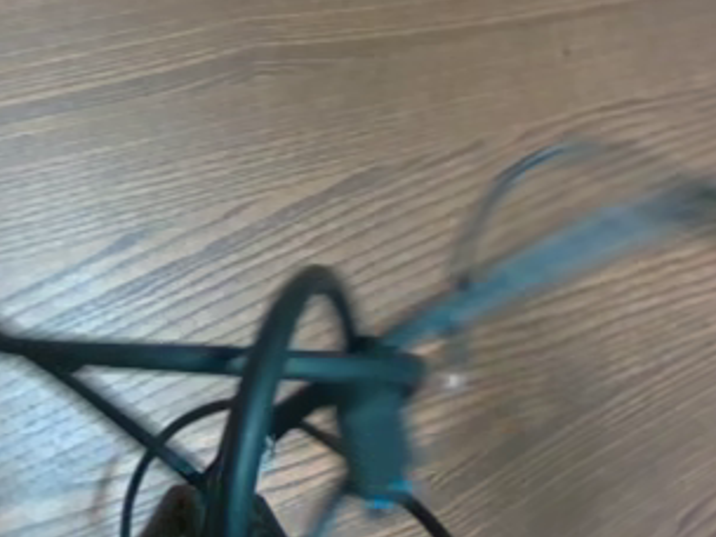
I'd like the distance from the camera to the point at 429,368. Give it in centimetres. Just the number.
49.6
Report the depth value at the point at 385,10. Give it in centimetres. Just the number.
56.8
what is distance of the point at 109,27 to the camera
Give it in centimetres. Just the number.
46.1
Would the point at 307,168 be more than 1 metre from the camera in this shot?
no
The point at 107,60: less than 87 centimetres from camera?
yes
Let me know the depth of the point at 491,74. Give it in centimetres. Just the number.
59.6
